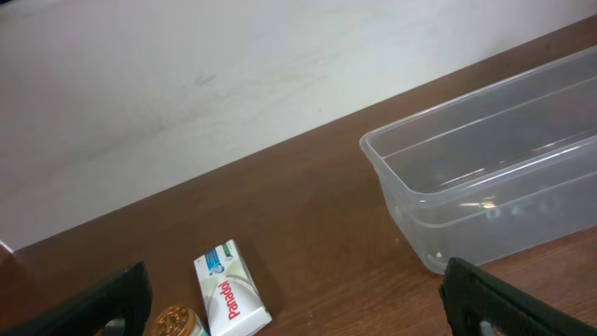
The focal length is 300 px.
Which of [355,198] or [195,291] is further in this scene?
[355,198]

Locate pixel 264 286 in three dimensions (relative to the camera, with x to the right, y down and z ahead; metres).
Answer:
(-0.038, 0.126, 0.325)

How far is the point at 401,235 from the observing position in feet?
1.05

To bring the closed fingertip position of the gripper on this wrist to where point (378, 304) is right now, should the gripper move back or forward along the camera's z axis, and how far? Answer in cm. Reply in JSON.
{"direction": "forward", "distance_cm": 16.9}

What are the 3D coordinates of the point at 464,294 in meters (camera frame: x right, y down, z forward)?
(0.046, 0.035, 0.084)

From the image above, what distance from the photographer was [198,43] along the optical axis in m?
0.54

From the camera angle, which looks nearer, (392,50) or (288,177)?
(288,177)

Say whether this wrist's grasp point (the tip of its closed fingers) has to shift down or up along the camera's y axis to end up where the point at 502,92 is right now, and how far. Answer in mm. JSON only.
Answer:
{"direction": "up", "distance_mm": 115}

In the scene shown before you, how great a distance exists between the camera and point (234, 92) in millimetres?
584

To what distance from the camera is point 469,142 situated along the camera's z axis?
0.34 metres

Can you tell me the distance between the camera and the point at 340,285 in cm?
29.5

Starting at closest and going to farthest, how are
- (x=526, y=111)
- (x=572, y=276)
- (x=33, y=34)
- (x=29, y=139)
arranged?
(x=572, y=276), (x=526, y=111), (x=33, y=34), (x=29, y=139)

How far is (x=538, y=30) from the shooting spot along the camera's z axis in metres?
0.64

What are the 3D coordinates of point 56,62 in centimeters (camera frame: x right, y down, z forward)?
(-41.6, -18.3, 51.2)

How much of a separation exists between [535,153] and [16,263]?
2.902 feet

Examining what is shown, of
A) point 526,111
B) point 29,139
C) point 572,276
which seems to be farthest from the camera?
point 29,139

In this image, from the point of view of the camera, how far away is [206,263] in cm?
34.2

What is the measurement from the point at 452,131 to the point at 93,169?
2.100 feet

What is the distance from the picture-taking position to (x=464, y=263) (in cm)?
8.7

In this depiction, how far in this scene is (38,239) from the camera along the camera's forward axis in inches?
25.28

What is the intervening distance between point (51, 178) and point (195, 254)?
0.41 meters

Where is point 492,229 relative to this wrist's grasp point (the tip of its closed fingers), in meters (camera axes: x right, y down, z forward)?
(0.156, 0.014, 0.146)

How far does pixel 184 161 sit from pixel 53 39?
292 millimetres

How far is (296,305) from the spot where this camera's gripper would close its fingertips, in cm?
22.0

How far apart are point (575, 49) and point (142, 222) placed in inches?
33.17

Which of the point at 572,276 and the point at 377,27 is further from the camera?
the point at 377,27
